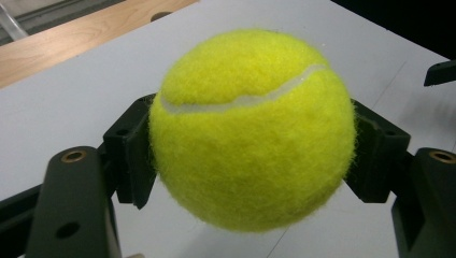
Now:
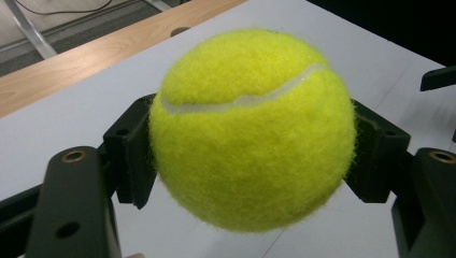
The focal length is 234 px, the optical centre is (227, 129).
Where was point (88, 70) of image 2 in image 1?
[54, 58]
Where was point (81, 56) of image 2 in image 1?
[46, 42]
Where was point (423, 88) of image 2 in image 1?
[427, 83]
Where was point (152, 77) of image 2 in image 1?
[127, 68]
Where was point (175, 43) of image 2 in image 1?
[156, 29]
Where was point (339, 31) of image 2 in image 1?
[335, 19]
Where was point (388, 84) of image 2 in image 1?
[388, 77]
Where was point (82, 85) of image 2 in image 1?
[44, 76]
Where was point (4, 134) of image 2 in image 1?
out of view
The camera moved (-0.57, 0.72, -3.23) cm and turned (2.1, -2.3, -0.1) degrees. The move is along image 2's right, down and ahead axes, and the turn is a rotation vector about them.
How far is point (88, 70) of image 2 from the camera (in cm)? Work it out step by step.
In image 1: (54, 58)
Lens distortion: small
Without the rotation = (54, 58) rotated by (-2.1, 2.3, 0.1) degrees = (70, 69)
Shift in x = 70 − 88 = -18 px
Pixels from centre = 70 − 227 = -157 px
Depth = (focal length × move right − pixels from centre × move ahead) ÷ shift = (234 × (-0.57) − (-157) × (-3.23)) ÷ (-18) = (-133.38 − 507.11) ÷ (-18) = -640.49 ÷ (-18) = 35.6 cm
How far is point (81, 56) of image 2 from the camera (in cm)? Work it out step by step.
In image 1: (46, 42)
Lens distortion: small
Without the rotation = (46, 42) rotated by (-2.1, 2.3, 0.1) degrees = (63, 54)
Shift in x = 63 − 81 = -18 px
Pixels from centre = 63 − 227 = -164 px
Depth = (focal length × move right − pixels from centre × move ahead) ÷ shift = (234 × (-0.57) − (-164) × (-3.23)) ÷ (-18) = (-133.38 − 529.72) ÷ (-18) = -663.1 ÷ (-18) = 36.8 cm
